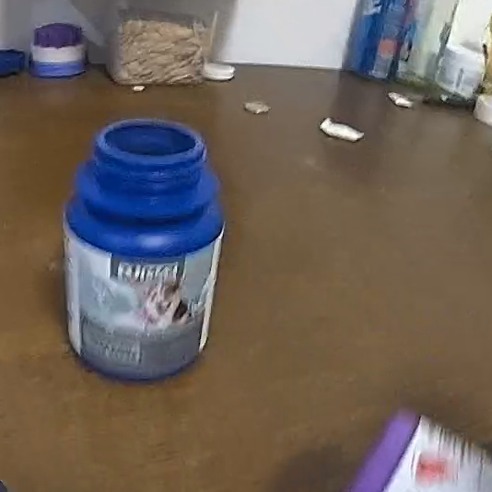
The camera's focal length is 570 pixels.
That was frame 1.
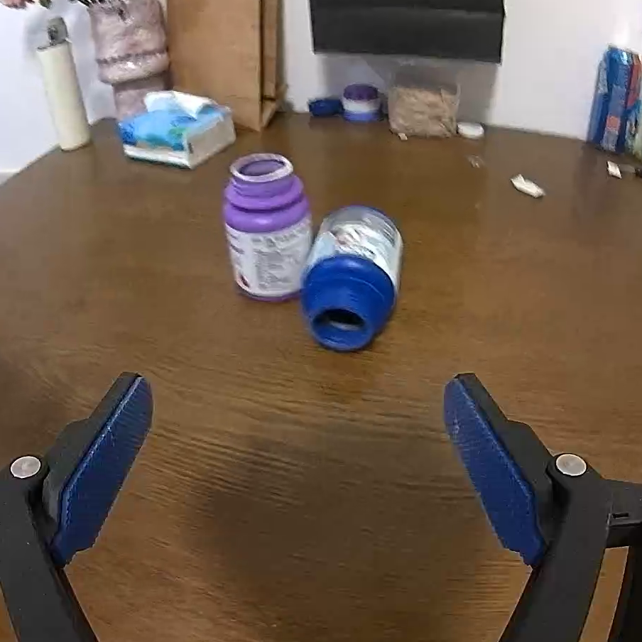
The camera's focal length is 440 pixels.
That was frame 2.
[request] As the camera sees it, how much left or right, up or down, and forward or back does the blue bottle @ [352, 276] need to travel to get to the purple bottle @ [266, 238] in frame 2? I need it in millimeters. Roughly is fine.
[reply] left: 55, up: 24 and forward: 32
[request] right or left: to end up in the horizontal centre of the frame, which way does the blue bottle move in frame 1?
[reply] right
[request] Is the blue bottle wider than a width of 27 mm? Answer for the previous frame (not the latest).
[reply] Yep.
